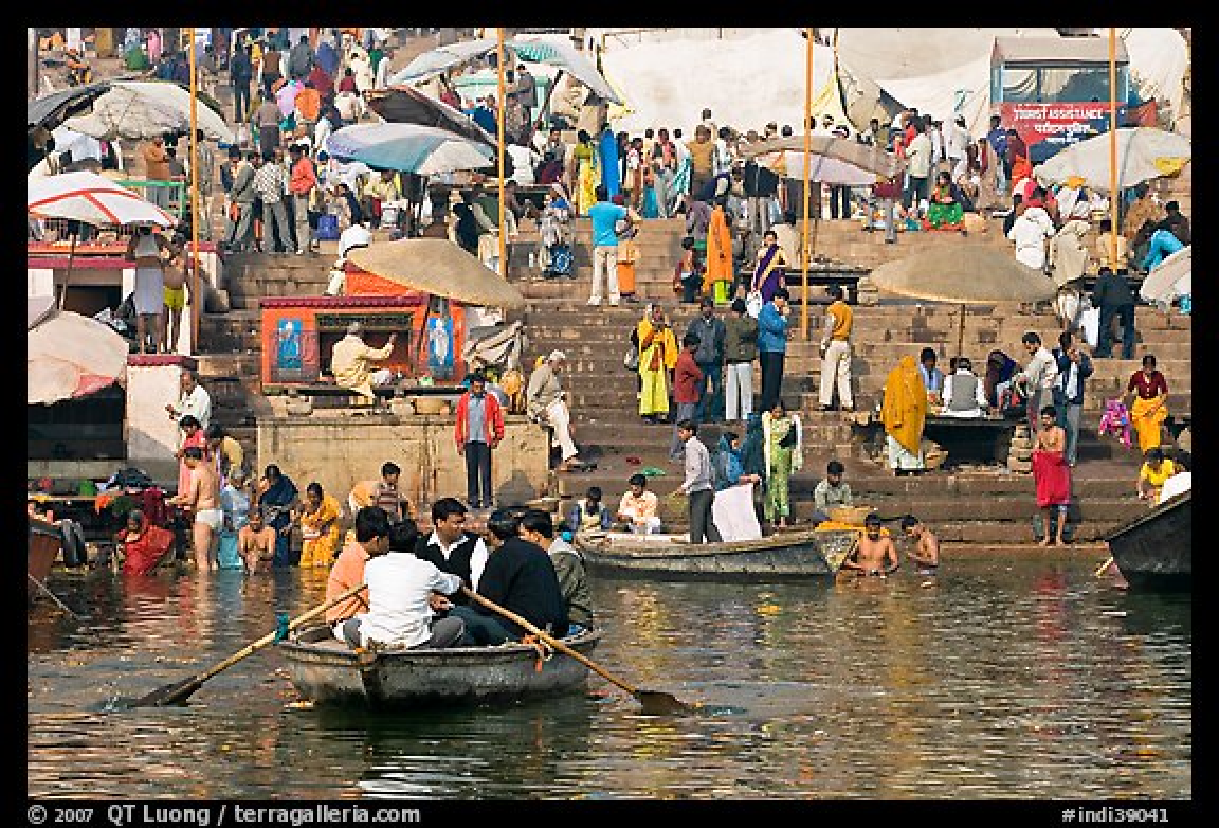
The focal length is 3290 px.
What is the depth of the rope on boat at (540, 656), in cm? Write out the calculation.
Edge pixels: (526, 635), (542, 672)
Real size ≈ 23.4 cm
Size in the image = √((542 − 526)² + (672 − 635)²) = 40 px
Distance from the camera = focal length × real size ÷ size in the image = 3290 × 23.4 ÷ 40 = 1924.7 cm
